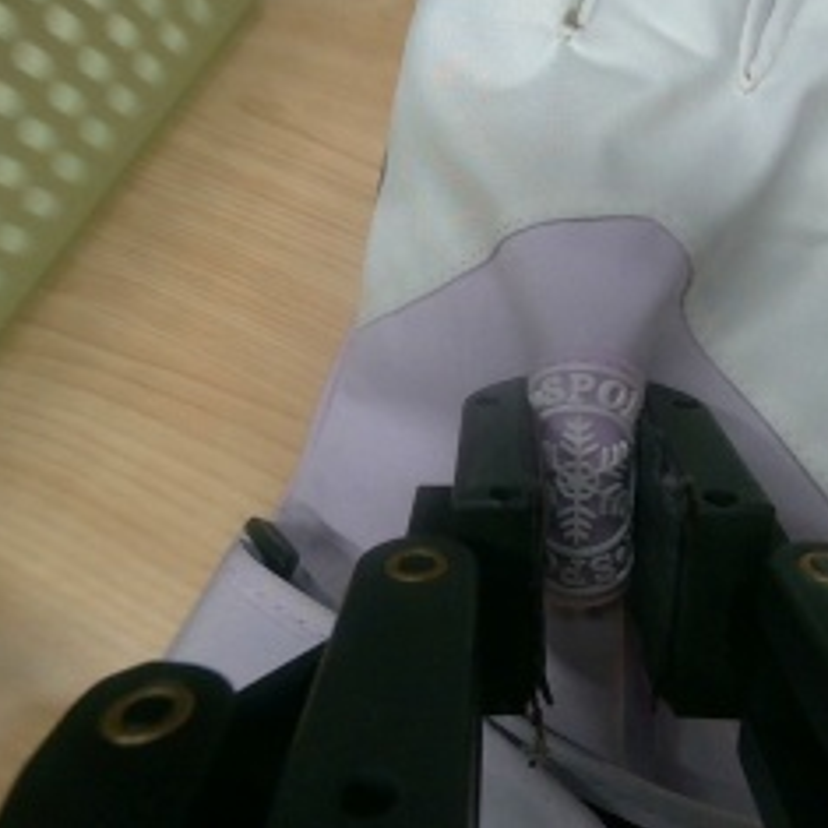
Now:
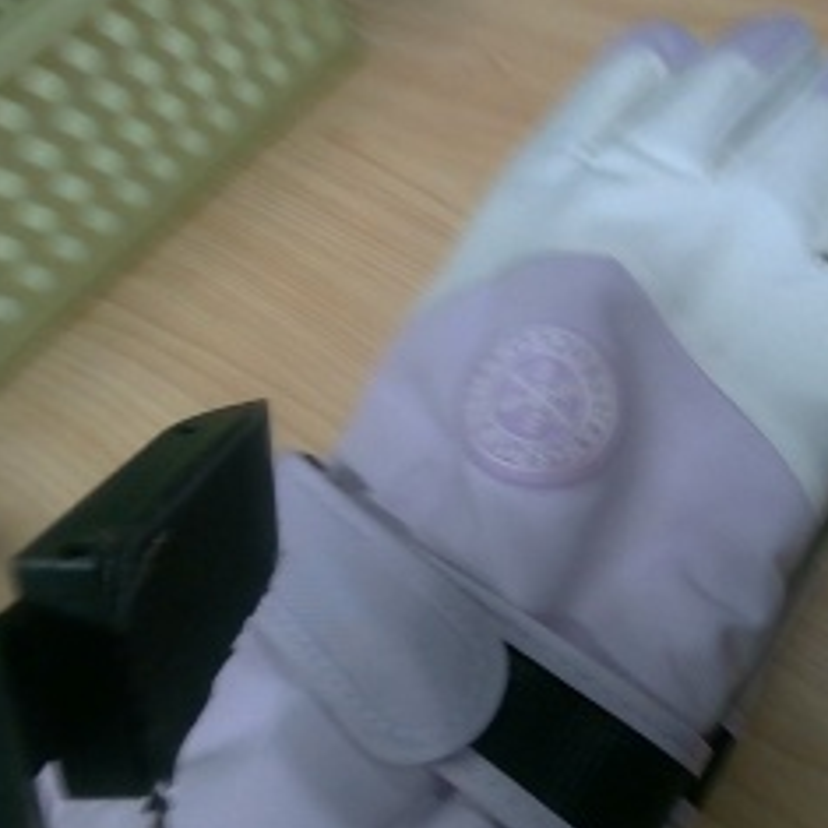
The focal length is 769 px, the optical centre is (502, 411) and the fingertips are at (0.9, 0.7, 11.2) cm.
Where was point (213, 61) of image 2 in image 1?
[134, 6]
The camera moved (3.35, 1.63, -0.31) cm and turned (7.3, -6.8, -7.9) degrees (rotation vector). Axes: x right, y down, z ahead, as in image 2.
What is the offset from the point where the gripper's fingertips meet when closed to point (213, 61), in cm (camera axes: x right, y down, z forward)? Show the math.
Same point in image 1: (134, 6)
Lens distortion: small
Without the rotation = (134, 6) rotated by (-7.3, 6.8, 7.9) degrees = (304, 102)
Parallax in x = 304 - 213 = 91 px
Pixels from centre = 304 - 502 = -198 px
Depth = (focal length * move right - pixels from centre * move ahead) / parallax = (769 * 3.35 - (-198) * (-0.31)) / 91 = (2576.15 - 61.38) / 91 = 2514.77 / 91 = 27.6 cm
Right of the camera = (x - centre x) * depth / focal length = (213 - 502) * 27.6 / 769 = -10.4 cm
Down from the camera = (y - centre y) * depth / focal length = (61 - 411) * 27.6 / 769 = -12.6 cm
Offset = (right, down, depth) - fingertips = (-10.4, -12.6, 27.6) - (0.9, 0.7, 11.2) = (-11.3, -13.3, 16.4) cm
Is that point where the fingertips would close? no
